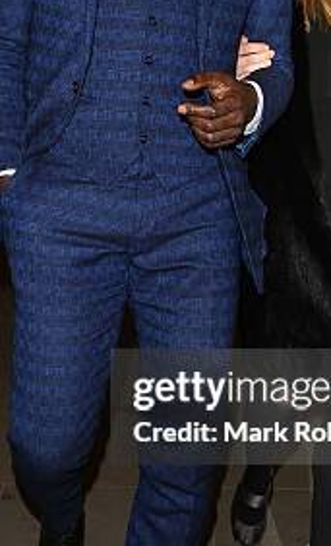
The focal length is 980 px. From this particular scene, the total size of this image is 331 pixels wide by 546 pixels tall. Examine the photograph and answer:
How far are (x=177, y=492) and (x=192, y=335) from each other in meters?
0.39

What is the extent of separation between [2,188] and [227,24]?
2.20ft

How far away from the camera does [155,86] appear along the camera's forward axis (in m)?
2.30

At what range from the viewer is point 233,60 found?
2.43 m

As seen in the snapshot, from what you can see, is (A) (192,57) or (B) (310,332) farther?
(B) (310,332)

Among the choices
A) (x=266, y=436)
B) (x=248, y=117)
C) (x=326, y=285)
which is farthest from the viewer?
(x=266, y=436)

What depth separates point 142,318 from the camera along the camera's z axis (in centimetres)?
258

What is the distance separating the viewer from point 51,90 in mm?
2330

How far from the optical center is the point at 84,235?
2388 mm

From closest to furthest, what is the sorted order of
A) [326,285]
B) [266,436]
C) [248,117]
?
[248,117], [326,285], [266,436]

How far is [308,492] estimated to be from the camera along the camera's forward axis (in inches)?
158

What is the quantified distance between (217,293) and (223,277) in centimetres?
4

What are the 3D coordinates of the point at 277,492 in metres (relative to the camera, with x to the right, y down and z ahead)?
(0.46, 0.89, 4.03)

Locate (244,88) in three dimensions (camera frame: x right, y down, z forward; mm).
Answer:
(182, -427, 2245)

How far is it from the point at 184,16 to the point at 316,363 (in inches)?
45.8

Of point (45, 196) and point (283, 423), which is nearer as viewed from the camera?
point (45, 196)

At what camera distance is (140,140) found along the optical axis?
2.32 metres

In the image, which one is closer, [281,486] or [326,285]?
[326,285]

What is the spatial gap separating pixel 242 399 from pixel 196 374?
137cm

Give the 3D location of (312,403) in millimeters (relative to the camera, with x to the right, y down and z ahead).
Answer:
(459, 406, 3074)

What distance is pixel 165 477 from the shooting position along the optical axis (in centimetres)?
247

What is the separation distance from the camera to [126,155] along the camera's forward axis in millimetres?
2326

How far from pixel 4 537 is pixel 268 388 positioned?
109 centimetres
